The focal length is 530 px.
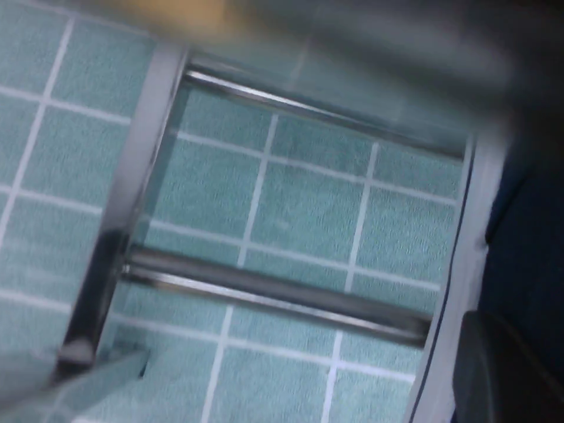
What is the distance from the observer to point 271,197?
23.4cm

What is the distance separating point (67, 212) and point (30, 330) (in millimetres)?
49

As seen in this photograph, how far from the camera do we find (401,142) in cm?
24.5

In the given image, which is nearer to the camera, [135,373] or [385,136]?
[135,373]

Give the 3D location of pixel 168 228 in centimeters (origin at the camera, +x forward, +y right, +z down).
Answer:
(22.7, -4.8, 0.7)

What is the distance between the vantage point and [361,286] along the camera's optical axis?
23.0 cm

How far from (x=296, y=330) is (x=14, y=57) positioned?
0.551 feet

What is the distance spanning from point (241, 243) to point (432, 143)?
0.100 meters

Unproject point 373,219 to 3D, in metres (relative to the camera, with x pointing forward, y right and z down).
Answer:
(0.237, 0.041, 0.004)

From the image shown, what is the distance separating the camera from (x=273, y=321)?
0.224 metres

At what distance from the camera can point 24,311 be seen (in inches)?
8.42

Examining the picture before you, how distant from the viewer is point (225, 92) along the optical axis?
235mm

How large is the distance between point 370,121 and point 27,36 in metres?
0.155

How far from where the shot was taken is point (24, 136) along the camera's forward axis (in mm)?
227

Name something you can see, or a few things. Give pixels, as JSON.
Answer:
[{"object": "navy shoe", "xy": [555, 246]}]

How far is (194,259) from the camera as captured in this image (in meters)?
0.219
